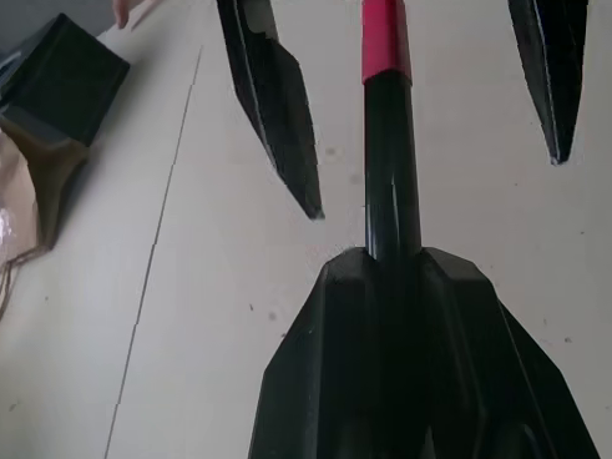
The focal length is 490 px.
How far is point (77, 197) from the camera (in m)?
0.419
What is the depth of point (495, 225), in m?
0.182
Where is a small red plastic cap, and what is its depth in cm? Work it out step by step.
Pixel: (385, 38)
Edges: (363, 29), (406, 29)
Apparent span = 406 − 363 = 43 px
True span ≈ 1.1 cm
Depth = focal length × true span ÷ apparent span = 490 × 1.1 ÷ 43 = 12.5 cm
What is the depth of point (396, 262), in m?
0.092
